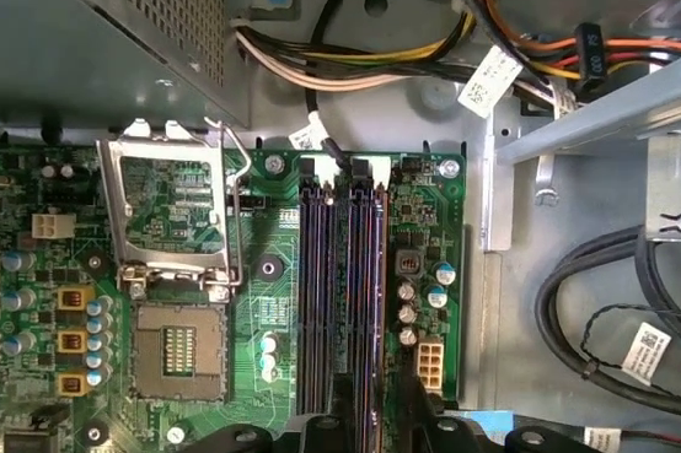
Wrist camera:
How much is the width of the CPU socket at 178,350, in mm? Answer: 39 mm
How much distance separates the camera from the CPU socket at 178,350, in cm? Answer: 20.7 cm
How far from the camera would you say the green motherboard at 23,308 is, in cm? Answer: 20.9 cm
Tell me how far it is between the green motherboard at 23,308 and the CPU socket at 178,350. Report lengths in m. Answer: 0.071 m
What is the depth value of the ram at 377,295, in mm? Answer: 190 mm
